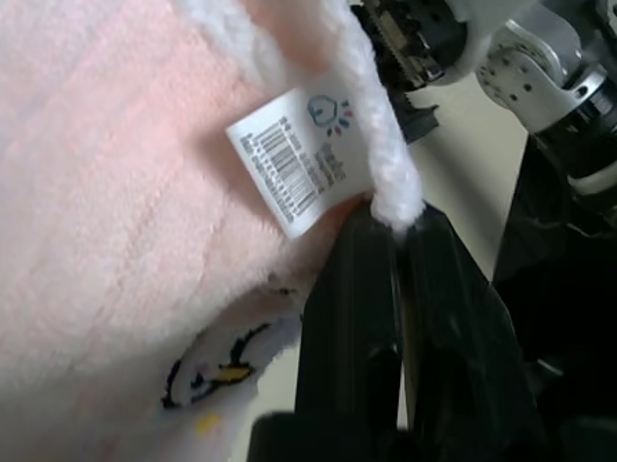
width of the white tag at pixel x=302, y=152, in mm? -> About 25 mm across.
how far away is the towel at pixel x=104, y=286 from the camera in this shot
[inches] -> Somewhere near 4.2 in.
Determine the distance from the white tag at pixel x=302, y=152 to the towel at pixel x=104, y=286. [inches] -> Close to 1.9 in.
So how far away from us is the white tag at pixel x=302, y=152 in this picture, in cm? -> It's roughly 12.0 cm from the lens.
